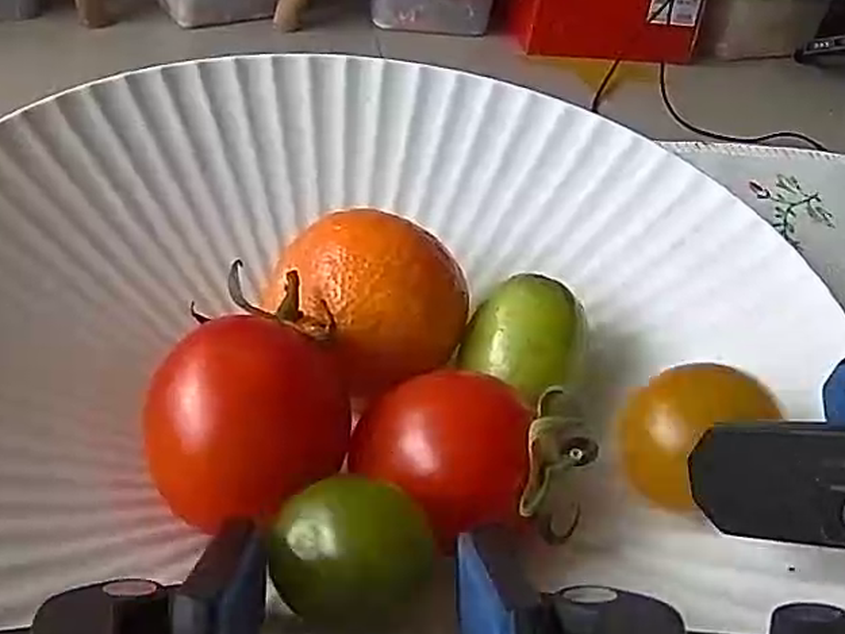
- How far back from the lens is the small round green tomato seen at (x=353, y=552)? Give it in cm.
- About 14.9 cm.
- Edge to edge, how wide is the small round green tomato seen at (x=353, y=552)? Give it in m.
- About 0.025 m.
